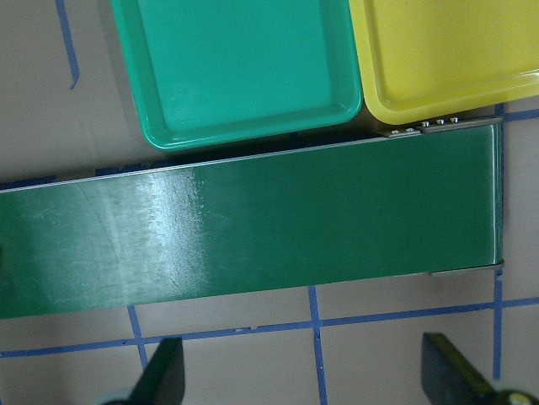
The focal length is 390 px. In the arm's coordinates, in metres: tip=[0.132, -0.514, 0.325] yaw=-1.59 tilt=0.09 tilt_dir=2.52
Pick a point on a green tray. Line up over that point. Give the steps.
Green tray: at (229, 71)
Going straight down, the gripper lands at: (294, 212)
Error right in the picture ~ -0.072 m
Error up in the picture ~ 0.154 m
Picture right, in the arm's axes = (cos(yaw), sin(yaw)) = (cos(-1.59), sin(-1.59)) = (-0.019, -1.000)
Picture up, in the arm's axes = (-sin(yaw), cos(yaw)) = (1.000, -0.019)
Move = error right * picture right + error up * picture up = -0.072 * (-0.019, -1.000) + 0.154 * (1.000, -0.019) = (0.155, 0.069) m
Goal = tip + move = (0.132, -0.514) + (0.155, 0.069) = (0.287, -0.445) m
Length of the move = sqrt(0.155**2 + 0.069**2) = 0.170 m
Lined up already (within 0.02 m)? 0.170 >= 0.02, so no
